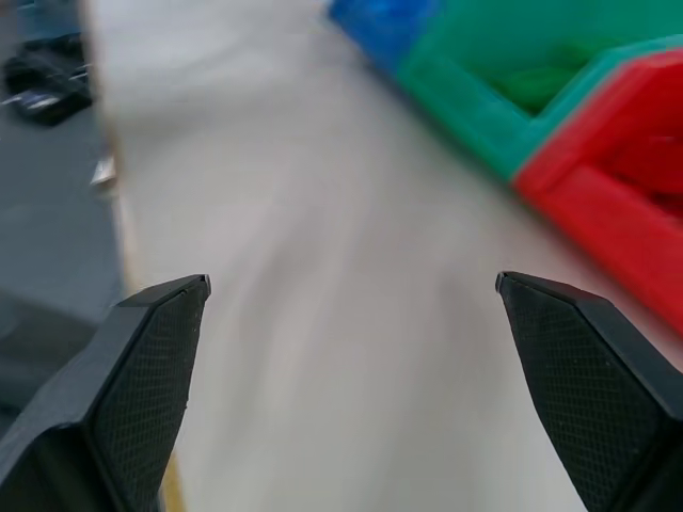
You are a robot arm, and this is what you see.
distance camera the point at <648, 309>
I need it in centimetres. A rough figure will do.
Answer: 18
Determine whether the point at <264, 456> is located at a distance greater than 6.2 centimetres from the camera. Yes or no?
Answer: Yes.
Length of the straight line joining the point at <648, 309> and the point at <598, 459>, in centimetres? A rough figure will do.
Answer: 14
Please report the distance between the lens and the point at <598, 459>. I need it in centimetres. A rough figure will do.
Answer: 7
